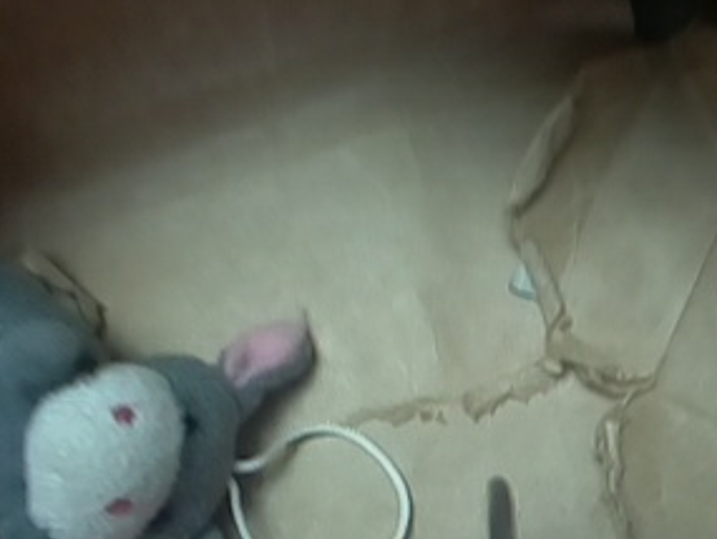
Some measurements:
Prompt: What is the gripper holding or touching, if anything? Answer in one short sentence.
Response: Nothing can be clearly seen being held or touched by the gripper.

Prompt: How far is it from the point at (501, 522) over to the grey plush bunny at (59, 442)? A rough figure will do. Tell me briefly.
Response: Approximately 4 in.

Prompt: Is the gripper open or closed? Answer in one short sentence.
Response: I can't tell, because the gripper's jaws can't be clearly made out in the photo.

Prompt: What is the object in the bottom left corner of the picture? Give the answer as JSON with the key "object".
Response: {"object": "grey plush toy animal"}

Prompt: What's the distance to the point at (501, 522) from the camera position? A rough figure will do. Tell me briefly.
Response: The depth is 7 in.

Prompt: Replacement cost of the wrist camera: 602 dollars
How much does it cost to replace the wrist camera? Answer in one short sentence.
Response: Replacing the wrist camera costs 602 dollars.

